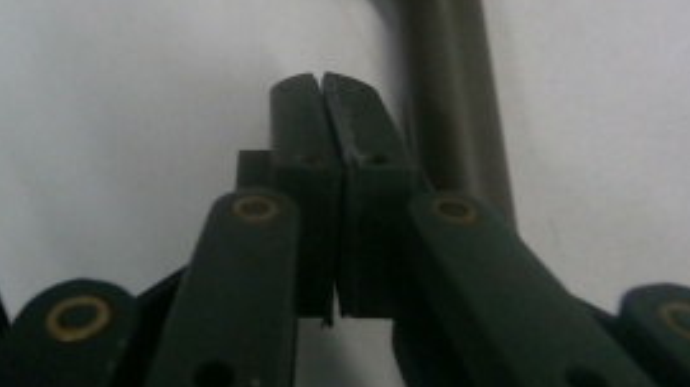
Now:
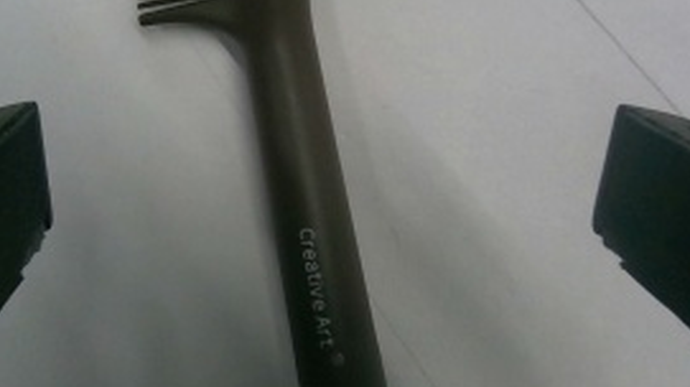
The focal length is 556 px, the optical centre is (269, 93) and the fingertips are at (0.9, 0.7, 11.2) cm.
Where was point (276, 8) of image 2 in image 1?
out of view
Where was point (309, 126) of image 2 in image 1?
[472, 92]
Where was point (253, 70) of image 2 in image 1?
[406, 24]
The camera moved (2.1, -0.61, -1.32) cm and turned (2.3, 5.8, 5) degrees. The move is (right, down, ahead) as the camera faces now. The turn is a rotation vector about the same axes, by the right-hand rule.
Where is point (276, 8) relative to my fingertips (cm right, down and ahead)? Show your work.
Match in image 1: out of view, so can't triangulate
Depth ~ 14.0 cm
Right of the camera = (x - centre x) * depth / focal length = (276 - 269) * 14.0 / 556 = 0.2 cm
Down from the camera = (y - centre y) * depth / focal length = (8 - 93) * 14.0 / 556 = -2.1 cm
Offset = (right, down, depth) - fingertips = (0.2, -2.1, 14.0) - (0.9, 0.7, 11.2) = (-0.7, -2.8, 2.8) cm
Between the fingers? no
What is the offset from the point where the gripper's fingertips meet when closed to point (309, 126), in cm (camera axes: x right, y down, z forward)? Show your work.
Match in image 1: (472, 92)
Lens distortion: small
With the camera's turn undone = (472, 92) rotated by (-2.3, -5.8, -5) degrees = (410, 99)
Parallax in x = 410 - 309 = 101 px
Pixels from centre = 410 - 269 = 141 px
Depth = (focal length * move right - pixels from centre * move ahead) / parallax = (556 * 2.1 - 141 * (-1.32)) / 101 = (1167.6 - (-186.12)) / 101 = 1353.72 / 101 = 13.4 cm
Right of the camera = (x - centre x) * depth / focal length = (309 - 269) * 13.4 / 556 = 1.0 cm
Down from the camera = (y - centre y) * depth / focal length = (126 - 93) * 13.4 / 556 = 0.8 cm
Offset = (right, down, depth) - fingertips = (1.0, 0.8, 13.4) - (0.9, 0.7, 11.2) = (0.1, 0.1, 2.2) cm
Between the fingers? no
